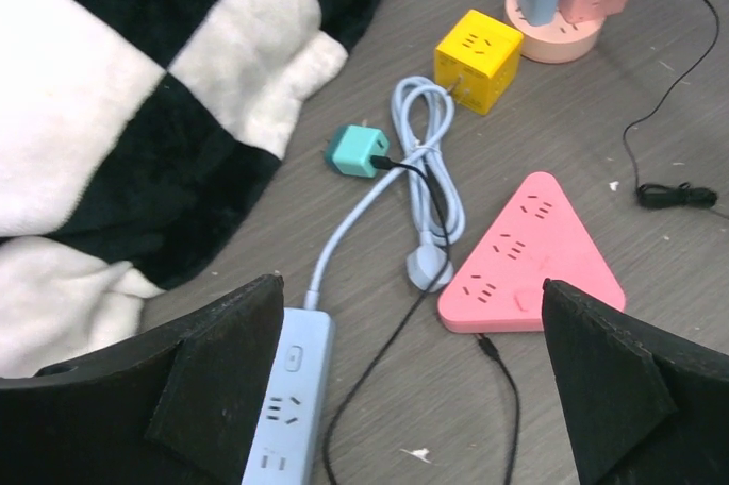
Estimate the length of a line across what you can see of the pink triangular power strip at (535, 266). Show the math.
Real span ≈ 13.0 cm
Opposite edges: (443, 322), (589, 234)
Span in pixels = √((589 - 443)² + (322 - 234)²) = 170 px
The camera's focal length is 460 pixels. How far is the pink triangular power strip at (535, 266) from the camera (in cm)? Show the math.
Distance from the camera = focal length · real span / span in pixels = 460 · 13.0 / 170 = 35.2 cm
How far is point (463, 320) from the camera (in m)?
0.340
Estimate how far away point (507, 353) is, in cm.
36.2
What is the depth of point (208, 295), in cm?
39.2
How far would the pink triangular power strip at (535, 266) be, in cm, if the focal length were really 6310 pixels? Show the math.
Distance from the camera = focal length · real span / span in pixels = 6310 · 13.0 / 170 = 482.5 cm
